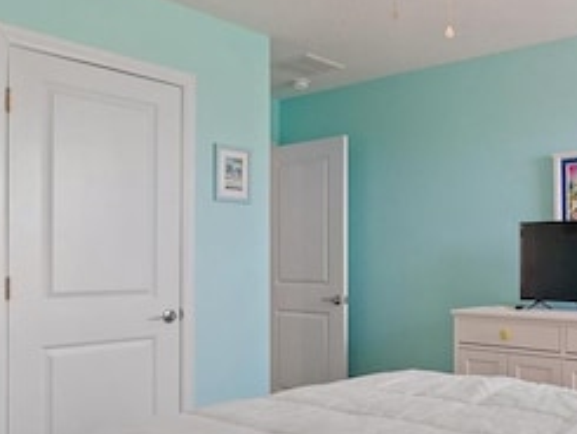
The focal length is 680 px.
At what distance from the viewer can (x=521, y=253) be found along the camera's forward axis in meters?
3.68

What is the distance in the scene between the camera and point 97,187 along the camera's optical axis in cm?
317

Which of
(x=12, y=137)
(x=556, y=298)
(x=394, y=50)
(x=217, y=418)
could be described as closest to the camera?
(x=217, y=418)

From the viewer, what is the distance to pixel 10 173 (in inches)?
113

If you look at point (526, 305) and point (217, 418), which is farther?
point (526, 305)

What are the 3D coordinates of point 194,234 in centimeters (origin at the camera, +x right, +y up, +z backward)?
(-46, -10, -351)

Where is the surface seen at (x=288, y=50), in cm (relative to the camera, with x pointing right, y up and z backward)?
(2, 97, -414)

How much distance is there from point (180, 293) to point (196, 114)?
0.91 meters

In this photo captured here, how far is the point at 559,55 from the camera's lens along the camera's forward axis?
3.78 m

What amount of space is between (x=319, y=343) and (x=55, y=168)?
231 cm

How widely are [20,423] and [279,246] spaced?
8.23ft

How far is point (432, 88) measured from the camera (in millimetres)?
4397

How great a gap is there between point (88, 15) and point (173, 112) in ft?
1.87

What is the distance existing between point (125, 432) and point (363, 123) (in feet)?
11.5

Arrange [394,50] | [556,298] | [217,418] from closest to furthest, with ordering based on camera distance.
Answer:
[217,418], [556,298], [394,50]

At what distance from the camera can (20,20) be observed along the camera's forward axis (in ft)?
9.63

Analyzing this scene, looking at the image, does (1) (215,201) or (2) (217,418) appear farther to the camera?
(1) (215,201)

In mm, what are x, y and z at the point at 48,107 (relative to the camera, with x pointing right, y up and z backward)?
(-995, 450, -3015)

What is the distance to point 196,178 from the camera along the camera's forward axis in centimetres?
354

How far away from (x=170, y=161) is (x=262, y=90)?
2.44 ft

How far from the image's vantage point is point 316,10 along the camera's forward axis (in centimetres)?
349

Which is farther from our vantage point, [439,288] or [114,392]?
[439,288]

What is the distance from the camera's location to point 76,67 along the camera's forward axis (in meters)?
3.12
